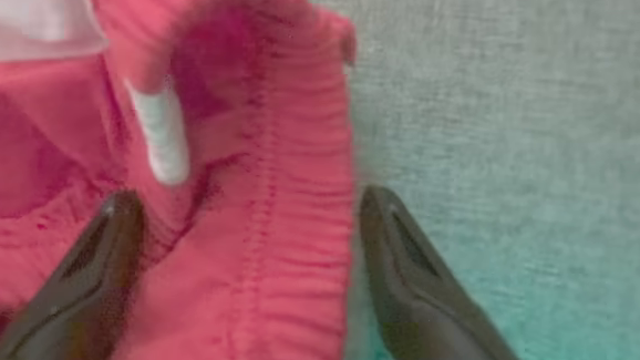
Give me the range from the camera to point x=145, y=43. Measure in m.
0.073m

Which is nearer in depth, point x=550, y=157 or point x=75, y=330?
point x=75, y=330

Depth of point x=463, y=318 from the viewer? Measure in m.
0.079m

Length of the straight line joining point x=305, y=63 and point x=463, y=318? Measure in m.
0.045m

